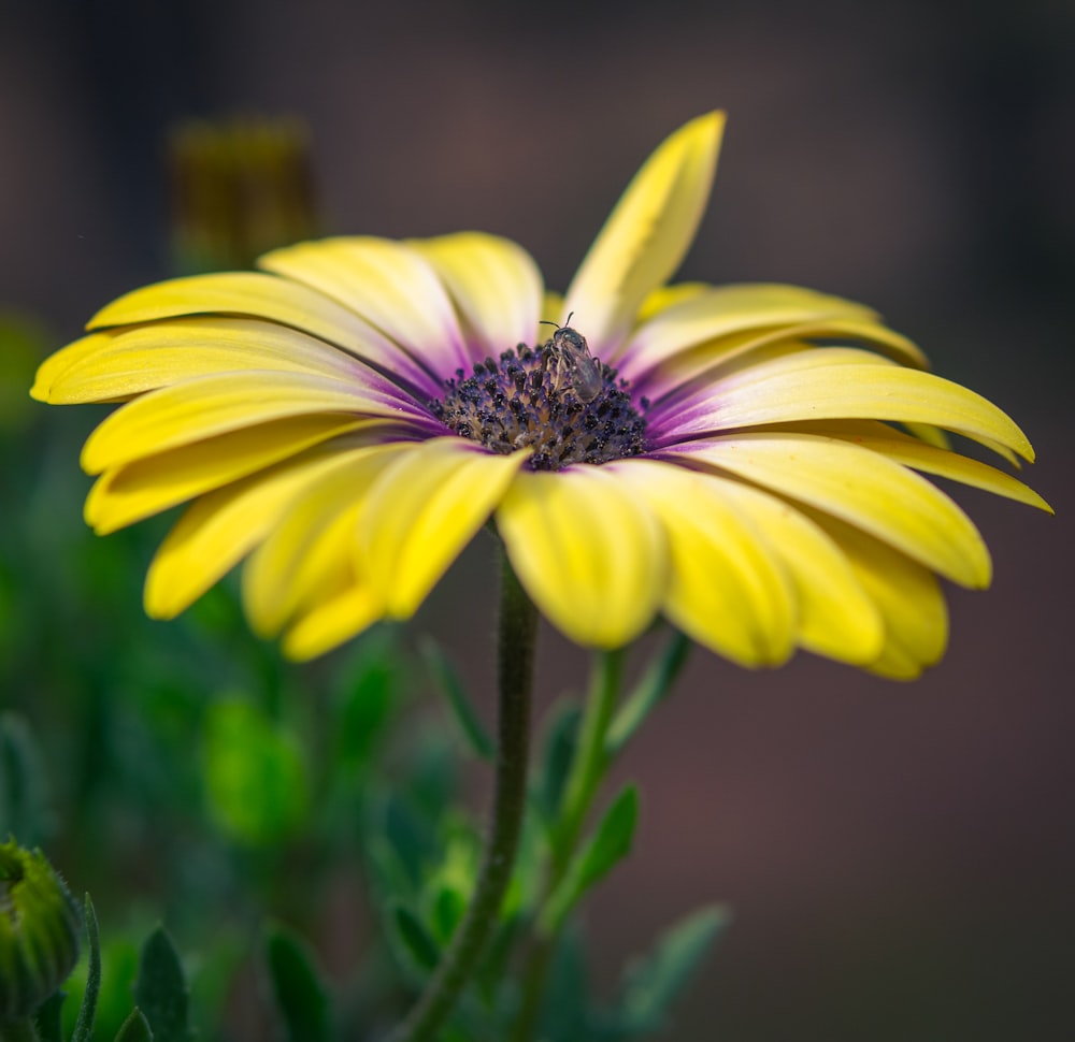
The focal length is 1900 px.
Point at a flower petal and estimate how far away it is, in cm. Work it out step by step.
Pixel: (839, 400)
Edge pixels: (655, 419), (1013, 422)
Apparent size = √((1013 − 655)² + (422 − 419)²) = 358 px
True size ≈ 2.2 cm
Distance = focal length × true size ÷ apparent size = 1900 × 2.2 ÷ 358 = 11.7 cm
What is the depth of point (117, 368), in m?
0.11
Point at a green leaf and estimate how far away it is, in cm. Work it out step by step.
Pixel: (595, 858)
Edge pixels: (543, 930), (638, 790)
Apparent size = √((638 − 543)² + (930 − 790)²) = 169 px
True size ≈ 1.1 cm
Distance = focal length × true size ÷ apparent size = 1900 × 1.1 ÷ 169 = 12.4 cm
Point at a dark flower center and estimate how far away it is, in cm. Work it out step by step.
Pixel: (543, 410)
Edge pixels: (431, 402), (644, 430)
Apparent size = √((644 − 431)² + (430 − 402)²) = 215 px
True size ≈ 1.5 cm
Distance = focal length × true size ÷ apparent size = 1900 × 1.5 ÷ 215 = 13.3 cm
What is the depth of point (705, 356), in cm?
13.4
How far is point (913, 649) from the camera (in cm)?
10.1
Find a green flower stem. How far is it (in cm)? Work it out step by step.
Pixel: (573, 821)
Edge pixels: (518, 1040), (618, 650)
Apparent size = √((618 − 518)² + (1040 − 650)²) = 403 px
True size ≈ 2.7 cm
Distance = focal length × true size ÷ apparent size = 1900 × 2.7 ÷ 403 = 12.7 cm
